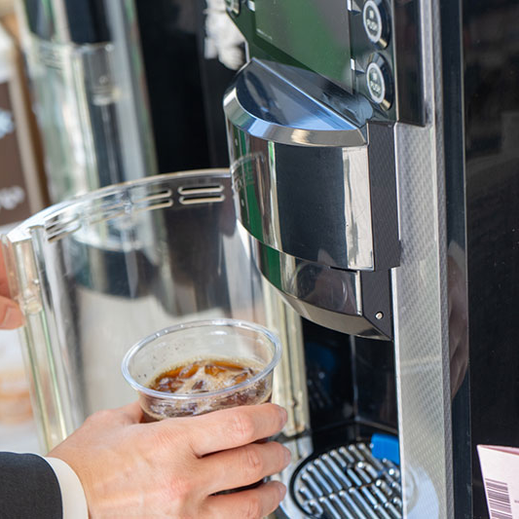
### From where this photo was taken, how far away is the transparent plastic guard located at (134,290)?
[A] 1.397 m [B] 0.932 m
B

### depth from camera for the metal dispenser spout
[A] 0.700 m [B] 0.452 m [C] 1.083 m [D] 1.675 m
A

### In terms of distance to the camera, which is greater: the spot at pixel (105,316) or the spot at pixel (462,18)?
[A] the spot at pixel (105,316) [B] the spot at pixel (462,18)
A

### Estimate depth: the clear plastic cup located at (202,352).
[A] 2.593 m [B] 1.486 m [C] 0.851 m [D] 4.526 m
C

